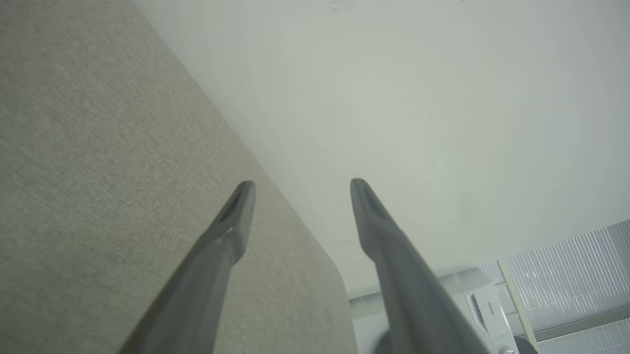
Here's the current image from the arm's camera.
| which nearer the surface at [514, 130] or the surface at [310, 52] | surface at [310, 52] |
| lens-to-surface at [418, 119] distance (meters) | 0.634 |
| estimated depth of the surface at [78, 293] (meters) | 0.132 |
| distance camera to the surface at [564, 117] (meters) | 0.653 |
| nearer the camera, the surface at [159, 279] or the surface at [50, 286] | surface at [50, 286] |
| the surface at [418, 119] distance from the surface at [78, 293] (meters) | 0.685 |
